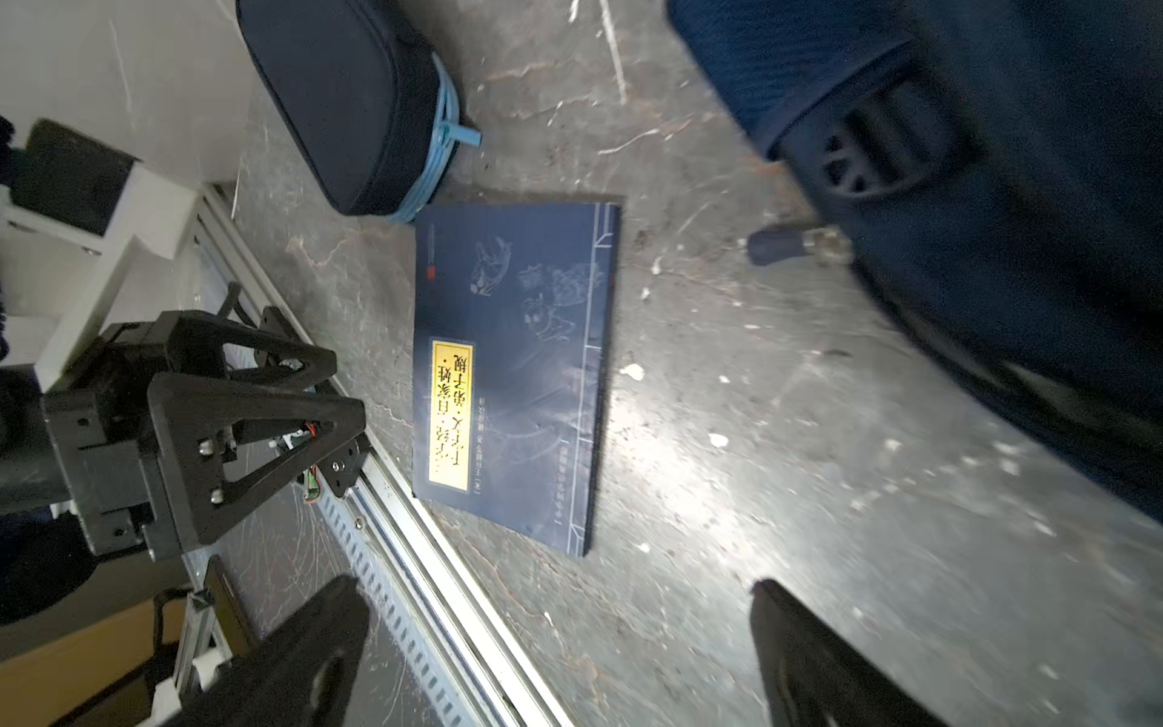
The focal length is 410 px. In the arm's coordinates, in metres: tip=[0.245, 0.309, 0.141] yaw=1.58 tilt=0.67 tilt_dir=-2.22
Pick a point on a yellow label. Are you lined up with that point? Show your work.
Yellow label: pixel (452, 416)
Spot straight below the gripper: (703, 457)
Offset right in the picture ≈ -0.153 m
Offset up in the picture ≈ 0.007 m
Picture right, in the arm's axes = (cos(yaw), sin(yaw)) = (cos(1.58), sin(1.58)) = (-0.009, 1.000)
Picture up, in the arm's axes = (-sin(yaw), cos(yaw)) = (-1.000, -0.009)
Move = offset right × picture right + offset up × picture up = -0.153 × (-0.009, 1.000) + 0.007 × (-1.000, -0.009) = (-0.006, -0.153) m
Target = tip + move = (0.245, 0.309) + (-0.006, -0.153) = (0.239, 0.156) m
Length of the move = √((-0.006)² + (-0.153)²) = 0.153 m
Lined up (within 0.02 m)? 0.153 ≥ 0.02, so no
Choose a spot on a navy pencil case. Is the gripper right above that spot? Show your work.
Navy pencil case: pixel (352, 94)
Spot straight below the gripper: (703, 457)
Offset right in the picture ≈ -0.207 m
Offset up in the picture ≈ 0.197 m
Picture right, in the arm's axes = (cos(yaw), sin(yaw)) = (cos(1.58), sin(1.58)) = (-0.009, 1.000)
Picture up, in the arm's axes = (-sin(yaw), cos(yaw)) = (-1.000, -0.009)
Move = offset right × picture right + offset up × picture up = -0.207 × (-0.009, 1.000) + 0.197 × (-1.000, -0.009) = (-0.195, -0.209) m
Target = tip + move = (0.245, 0.309) + (-0.195, -0.209) = (0.050, 0.100) m
Length of the move = √((-0.195)² + (-0.209)²) = 0.286 m
Lined up (within 0.02 m)? 0.286 ≥ 0.02, so no
